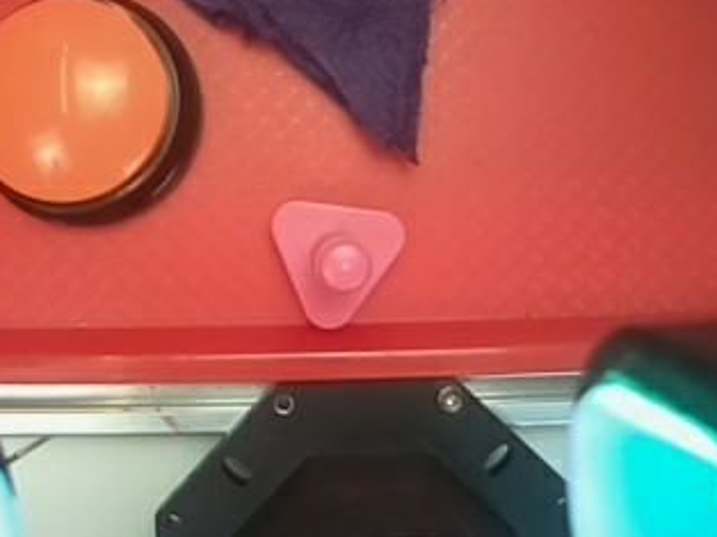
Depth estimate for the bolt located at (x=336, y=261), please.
Roughly 27cm from the viewpoint.
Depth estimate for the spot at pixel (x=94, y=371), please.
Roughly 27cm from the viewpoint.
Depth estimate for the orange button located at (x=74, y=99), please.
Roughly 24cm from the viewpoint.
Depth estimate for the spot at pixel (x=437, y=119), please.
Roughly 28cm from the viewpoint.
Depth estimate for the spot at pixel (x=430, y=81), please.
Roughly 28cm from the viewpoint.
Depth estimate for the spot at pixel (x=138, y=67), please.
Roughly 24cm from the viewpoint.
